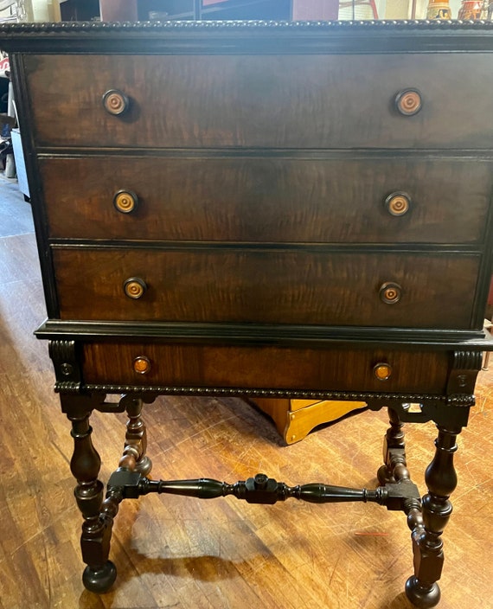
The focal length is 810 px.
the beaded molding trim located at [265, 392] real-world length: 0.83 m
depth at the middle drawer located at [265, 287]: 1.52 m
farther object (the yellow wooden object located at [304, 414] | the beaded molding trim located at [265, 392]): the yellow wooden object
